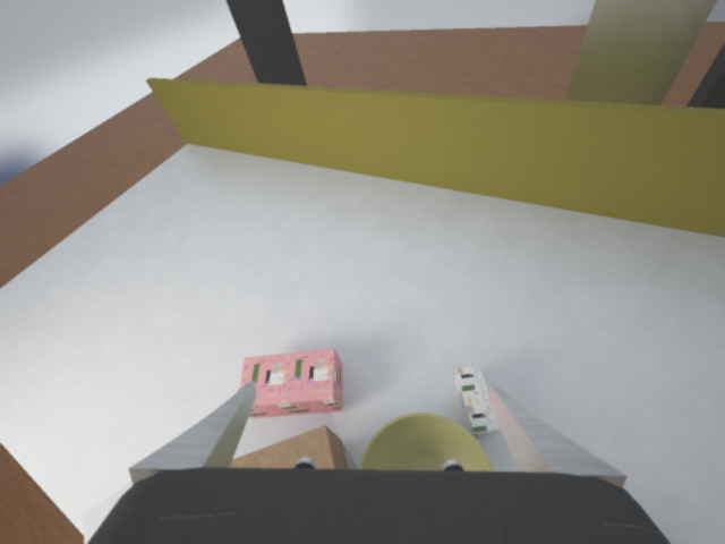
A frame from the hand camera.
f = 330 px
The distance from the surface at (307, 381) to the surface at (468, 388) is 24 centimetres.
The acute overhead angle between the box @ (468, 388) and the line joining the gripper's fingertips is 85°.
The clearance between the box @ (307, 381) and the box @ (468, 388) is 19 centimetres.
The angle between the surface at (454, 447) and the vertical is 39°.
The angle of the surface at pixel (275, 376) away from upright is 90°.
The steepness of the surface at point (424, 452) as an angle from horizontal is 40°.
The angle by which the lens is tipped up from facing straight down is 39°.
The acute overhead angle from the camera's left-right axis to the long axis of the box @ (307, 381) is 2°.
